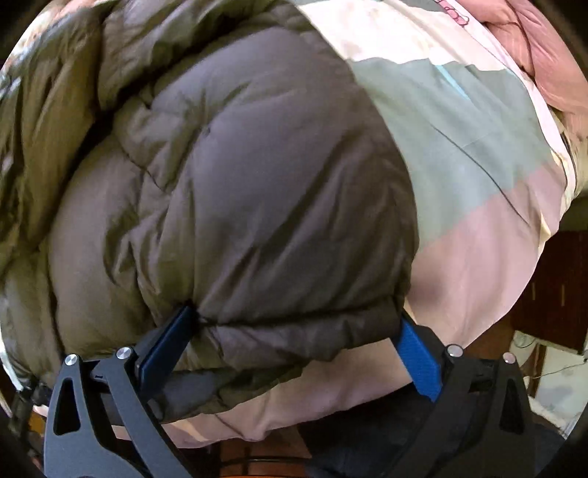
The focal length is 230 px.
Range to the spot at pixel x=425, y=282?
It's 12.3 cm away.
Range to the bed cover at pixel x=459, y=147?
It's 12.7 cm away.
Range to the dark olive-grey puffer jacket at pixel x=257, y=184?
It's 7.1 cm away.
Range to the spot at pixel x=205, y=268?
It's 8.0 cm away.
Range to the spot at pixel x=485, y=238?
It's 12.4 cm away.
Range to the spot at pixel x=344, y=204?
It's 6.9 cm away.
